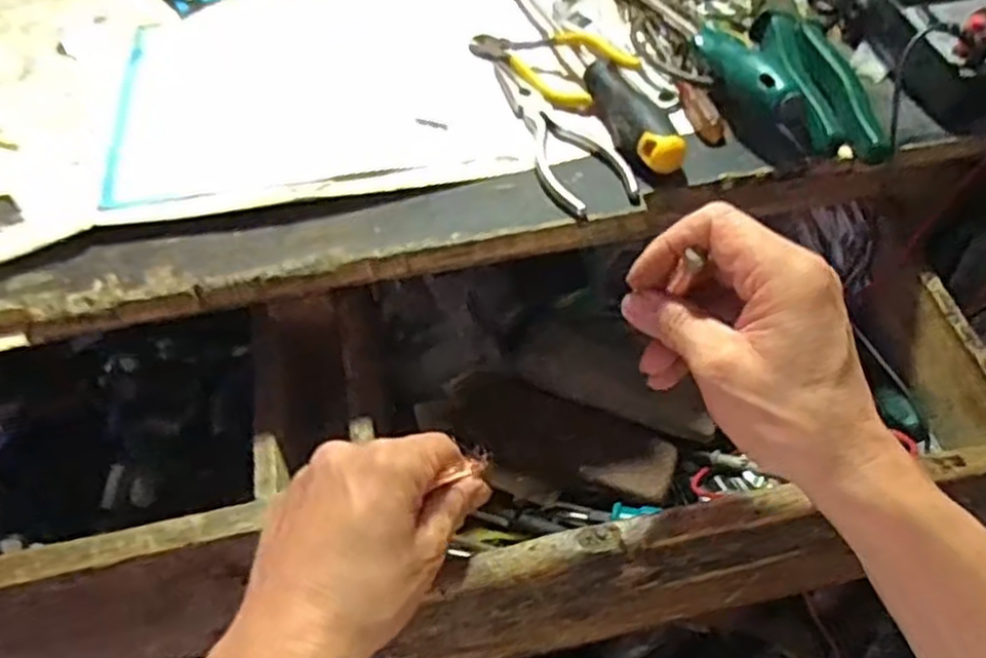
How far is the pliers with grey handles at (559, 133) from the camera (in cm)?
47.8
